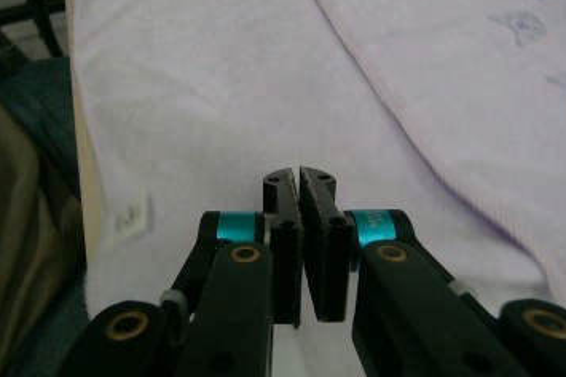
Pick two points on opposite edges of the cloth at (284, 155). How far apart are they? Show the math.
True span: about 23.6 cm
Opposite edges: (95, 153), (561, 160)
Span in the image = sqrt((561 - 95)^2 + (160 - 153)^2) = 466 px
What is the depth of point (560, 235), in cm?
15.1
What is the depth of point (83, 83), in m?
0.211
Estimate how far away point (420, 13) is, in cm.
21.5
